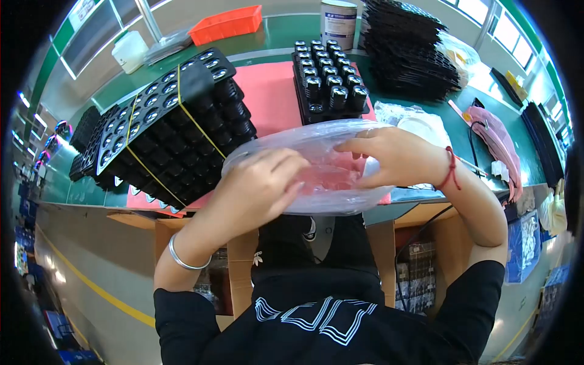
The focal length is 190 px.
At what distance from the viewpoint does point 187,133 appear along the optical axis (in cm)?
18.3

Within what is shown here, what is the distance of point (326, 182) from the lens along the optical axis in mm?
278

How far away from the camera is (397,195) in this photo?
278 millimetres

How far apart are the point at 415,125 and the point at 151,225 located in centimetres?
104.4

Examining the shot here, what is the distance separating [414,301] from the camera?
70.6 cm

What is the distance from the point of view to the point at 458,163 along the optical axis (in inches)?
6.31

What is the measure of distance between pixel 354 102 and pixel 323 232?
0.911 m

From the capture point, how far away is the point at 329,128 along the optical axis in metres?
0.221

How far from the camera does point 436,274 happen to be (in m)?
0.745

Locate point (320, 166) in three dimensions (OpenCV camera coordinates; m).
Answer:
(0.041, -0.032, 0.277)

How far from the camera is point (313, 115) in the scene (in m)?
0.255

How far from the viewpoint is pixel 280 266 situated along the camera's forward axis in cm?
52.1

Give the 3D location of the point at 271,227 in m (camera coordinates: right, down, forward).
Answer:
(-0.068, 0.125, 0.587)

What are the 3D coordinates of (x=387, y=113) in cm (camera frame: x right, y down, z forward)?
(19.9, -15.6, 33.7)

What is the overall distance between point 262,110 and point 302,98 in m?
0.105
